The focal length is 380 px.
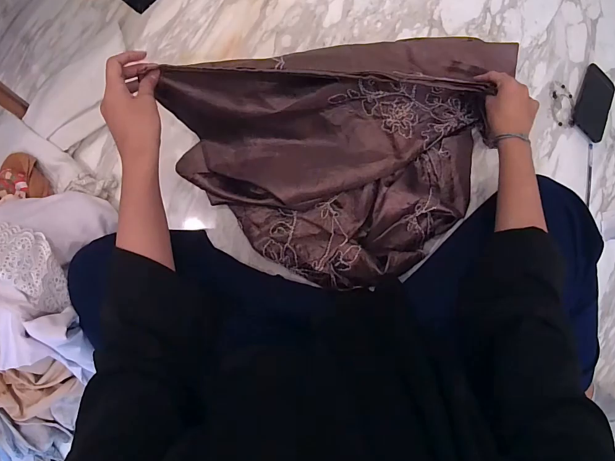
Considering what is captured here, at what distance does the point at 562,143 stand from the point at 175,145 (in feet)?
2.29

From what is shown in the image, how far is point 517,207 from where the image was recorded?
1.346 feet

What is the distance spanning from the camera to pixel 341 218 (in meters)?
0.58

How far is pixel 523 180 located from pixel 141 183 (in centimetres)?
44.6

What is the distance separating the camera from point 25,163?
518 millimetres

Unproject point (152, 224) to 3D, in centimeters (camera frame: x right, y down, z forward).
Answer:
(-16.5, -0.4, 38.1)

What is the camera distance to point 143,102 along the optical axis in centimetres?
36.9

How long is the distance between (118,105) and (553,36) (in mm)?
791

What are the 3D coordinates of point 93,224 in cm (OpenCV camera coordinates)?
(-32.1, -0.1, 50.7)

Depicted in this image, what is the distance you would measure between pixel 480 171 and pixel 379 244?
21.4cm

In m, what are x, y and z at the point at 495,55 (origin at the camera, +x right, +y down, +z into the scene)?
(0.340, -0.297, 0.561)

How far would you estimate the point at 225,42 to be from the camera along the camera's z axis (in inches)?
23.14

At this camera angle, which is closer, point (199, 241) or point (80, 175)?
point (199, 241)

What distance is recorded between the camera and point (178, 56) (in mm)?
582

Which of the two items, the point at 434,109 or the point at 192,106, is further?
the point at 434,109

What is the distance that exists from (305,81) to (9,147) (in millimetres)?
567

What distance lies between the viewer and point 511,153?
1.391 feet

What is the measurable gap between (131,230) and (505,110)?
492 millimetres

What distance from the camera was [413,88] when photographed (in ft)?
1.72

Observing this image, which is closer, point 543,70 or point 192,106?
point 192,106

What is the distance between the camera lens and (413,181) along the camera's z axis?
0.55m
